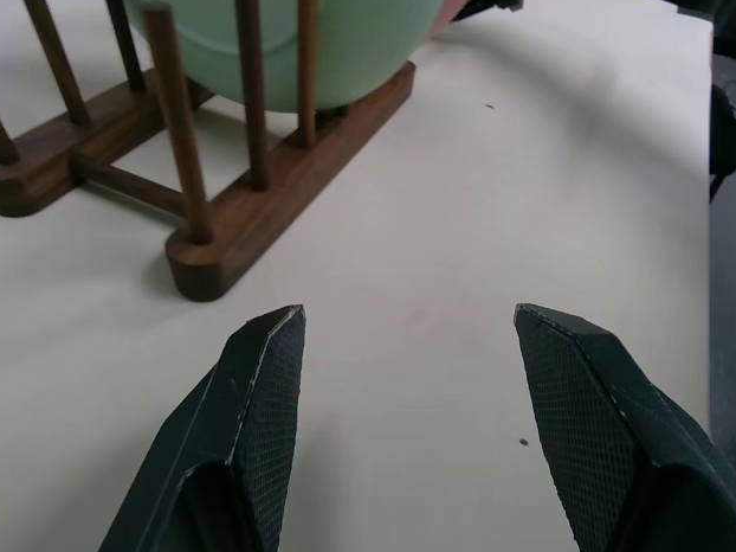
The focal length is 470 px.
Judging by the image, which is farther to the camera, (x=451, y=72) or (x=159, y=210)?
(x=451, y=72)

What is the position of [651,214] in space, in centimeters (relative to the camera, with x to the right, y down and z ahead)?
(15.1, -3.2, 24.7)

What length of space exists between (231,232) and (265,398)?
118 millimetres

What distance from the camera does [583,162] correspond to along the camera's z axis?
27.6 cm

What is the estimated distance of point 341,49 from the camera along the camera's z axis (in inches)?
7.65

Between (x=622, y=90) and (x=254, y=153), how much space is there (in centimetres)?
30.7

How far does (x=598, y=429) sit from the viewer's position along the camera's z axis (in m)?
0.068

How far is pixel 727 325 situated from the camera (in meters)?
0.198

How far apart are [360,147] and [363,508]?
18.9 cm

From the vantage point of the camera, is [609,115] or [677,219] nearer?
[677,219]

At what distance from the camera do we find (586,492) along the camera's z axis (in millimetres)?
72

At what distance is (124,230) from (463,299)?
14.6 cm

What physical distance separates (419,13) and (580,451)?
17.8cm

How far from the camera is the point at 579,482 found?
2.95 inches

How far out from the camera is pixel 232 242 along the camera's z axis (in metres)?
0.177

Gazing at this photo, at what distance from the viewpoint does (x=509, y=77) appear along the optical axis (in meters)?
0.349

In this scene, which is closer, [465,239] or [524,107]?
[465,239]

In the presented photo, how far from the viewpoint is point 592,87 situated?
1.155 ft

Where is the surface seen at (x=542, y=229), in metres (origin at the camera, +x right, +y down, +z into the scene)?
(0.085, -0.023, 0.228)

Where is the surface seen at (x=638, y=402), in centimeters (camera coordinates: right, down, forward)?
(3.8, 1.8, 6.5)

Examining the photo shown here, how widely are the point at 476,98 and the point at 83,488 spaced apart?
0.304 metres

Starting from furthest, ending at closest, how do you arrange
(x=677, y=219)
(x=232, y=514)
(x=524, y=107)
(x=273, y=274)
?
(x=524, y=107), (x=677, y=219), (x=273, y=274), (x=232, y=514)

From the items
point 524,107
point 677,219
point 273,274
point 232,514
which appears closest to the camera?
point 232,514
